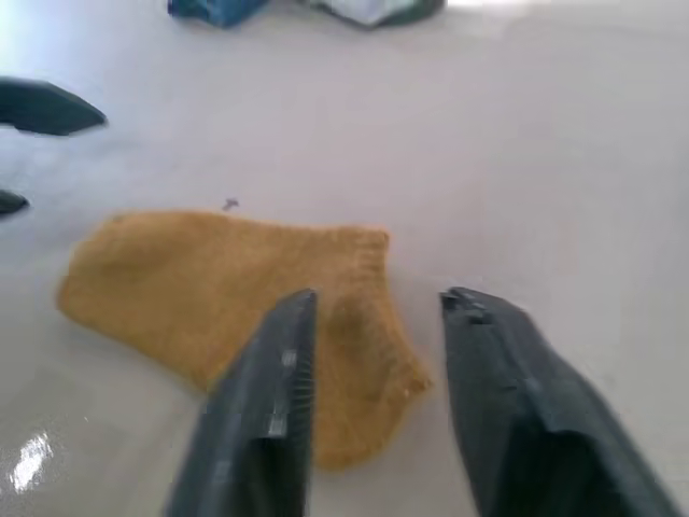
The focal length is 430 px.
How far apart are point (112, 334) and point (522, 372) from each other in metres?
0.165

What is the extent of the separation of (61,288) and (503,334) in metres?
0.190

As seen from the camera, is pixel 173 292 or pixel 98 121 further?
pixel 98 121

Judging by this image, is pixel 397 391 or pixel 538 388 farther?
pixel 397 391

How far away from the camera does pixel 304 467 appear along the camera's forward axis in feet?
0.213

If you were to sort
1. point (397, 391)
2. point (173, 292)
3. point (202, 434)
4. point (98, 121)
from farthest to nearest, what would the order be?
point (98, 121) > point (173, 292) > point (397, 391) > point (202, 434)

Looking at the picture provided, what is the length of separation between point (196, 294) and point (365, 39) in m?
0.219

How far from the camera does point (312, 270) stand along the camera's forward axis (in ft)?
0.526

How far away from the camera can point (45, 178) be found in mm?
251

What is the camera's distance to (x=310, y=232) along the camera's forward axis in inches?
6.74

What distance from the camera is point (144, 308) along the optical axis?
168mm

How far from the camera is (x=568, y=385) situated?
63 millimetres

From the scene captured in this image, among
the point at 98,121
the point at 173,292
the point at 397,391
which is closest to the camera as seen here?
the point at 397,391

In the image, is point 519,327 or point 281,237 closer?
point 519,327

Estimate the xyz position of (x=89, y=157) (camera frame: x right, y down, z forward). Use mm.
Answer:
(-153, -61, 257)

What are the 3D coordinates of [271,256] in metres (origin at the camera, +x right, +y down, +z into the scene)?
(-0.027, 0.000, 0.169)

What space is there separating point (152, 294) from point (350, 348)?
0.087 meters

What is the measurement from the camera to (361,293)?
0.478 ft

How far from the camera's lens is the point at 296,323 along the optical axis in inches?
3.15

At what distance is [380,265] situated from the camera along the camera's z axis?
15.5 cm

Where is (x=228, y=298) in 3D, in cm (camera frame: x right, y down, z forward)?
(-4.2, 1.6, 16.2)
